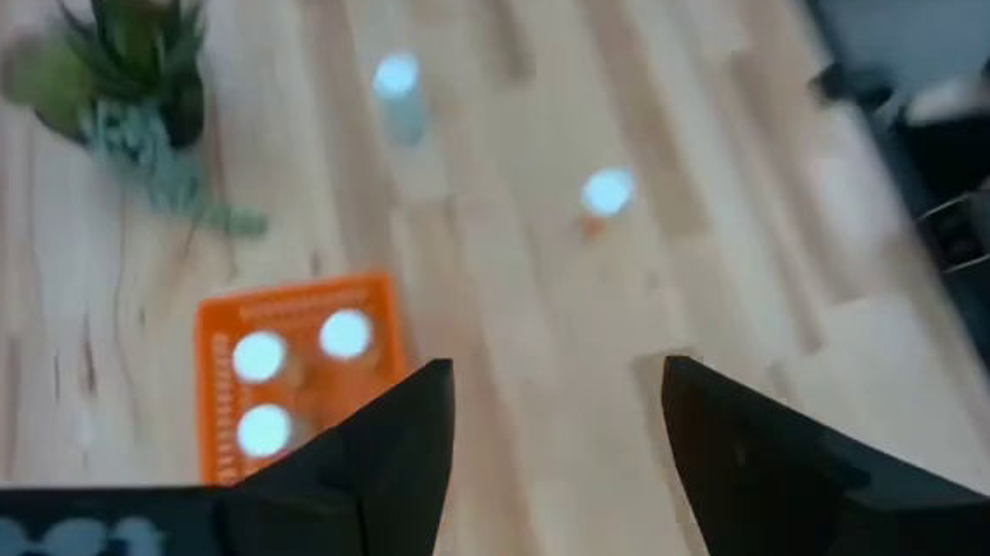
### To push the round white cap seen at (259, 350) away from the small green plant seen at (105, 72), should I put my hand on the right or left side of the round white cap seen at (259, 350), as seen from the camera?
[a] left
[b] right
a

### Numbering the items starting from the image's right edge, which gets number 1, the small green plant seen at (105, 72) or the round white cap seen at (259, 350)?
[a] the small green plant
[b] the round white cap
b

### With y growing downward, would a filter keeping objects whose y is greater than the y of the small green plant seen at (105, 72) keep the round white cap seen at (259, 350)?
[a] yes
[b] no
a

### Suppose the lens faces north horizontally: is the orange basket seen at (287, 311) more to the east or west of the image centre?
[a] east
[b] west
b

